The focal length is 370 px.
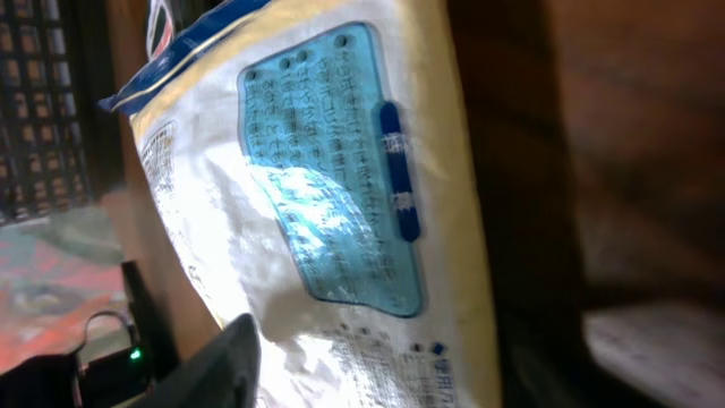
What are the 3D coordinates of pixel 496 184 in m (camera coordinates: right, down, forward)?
(0.034, -0.005, 0.091)

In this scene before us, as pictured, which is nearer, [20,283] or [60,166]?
[60,166]

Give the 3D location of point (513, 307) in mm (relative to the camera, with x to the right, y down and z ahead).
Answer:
(39, 27, 93)

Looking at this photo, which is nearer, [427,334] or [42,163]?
[427,334]

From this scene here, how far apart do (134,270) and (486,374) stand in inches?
26.32

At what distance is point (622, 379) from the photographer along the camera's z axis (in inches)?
3.01

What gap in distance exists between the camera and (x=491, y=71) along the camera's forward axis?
87 millimetres

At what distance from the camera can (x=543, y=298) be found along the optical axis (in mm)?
87

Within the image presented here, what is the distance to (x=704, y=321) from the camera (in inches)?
2.55

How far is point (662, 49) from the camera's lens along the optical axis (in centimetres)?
6.3

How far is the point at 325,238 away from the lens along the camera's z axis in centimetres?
7.9

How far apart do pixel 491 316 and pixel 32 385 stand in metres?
0.545

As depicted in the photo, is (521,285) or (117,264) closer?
(521,285)

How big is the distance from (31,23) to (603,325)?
0.565 meters

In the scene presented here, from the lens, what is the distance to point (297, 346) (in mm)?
93

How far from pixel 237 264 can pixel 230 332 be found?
2.1cm

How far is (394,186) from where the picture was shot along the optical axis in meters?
0.068

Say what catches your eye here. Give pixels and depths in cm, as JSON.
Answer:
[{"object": "bag", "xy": [339, 194], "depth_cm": 7.4}]
